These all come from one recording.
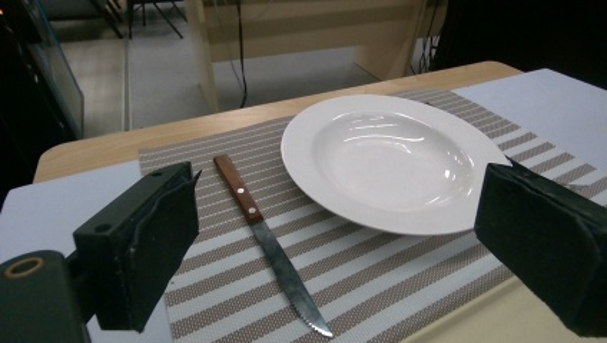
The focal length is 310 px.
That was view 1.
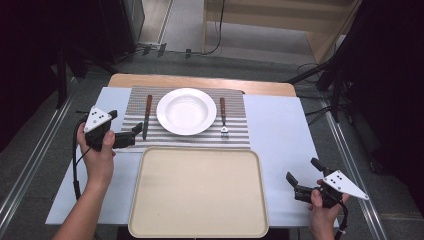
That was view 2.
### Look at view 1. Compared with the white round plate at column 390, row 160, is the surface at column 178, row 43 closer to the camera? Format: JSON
{"estimate": false}

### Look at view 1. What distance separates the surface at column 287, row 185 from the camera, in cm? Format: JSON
{"estimate_cm": 30.5}

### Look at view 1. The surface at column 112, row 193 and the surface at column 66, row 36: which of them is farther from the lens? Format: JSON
{"estimate": "surface at column 66, row 36"}

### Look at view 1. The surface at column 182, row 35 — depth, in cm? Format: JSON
{"estimate_cm": 283.4}

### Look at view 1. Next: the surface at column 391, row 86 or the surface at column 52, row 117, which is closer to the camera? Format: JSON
{"estimate": "surface at column 391, row 86"}

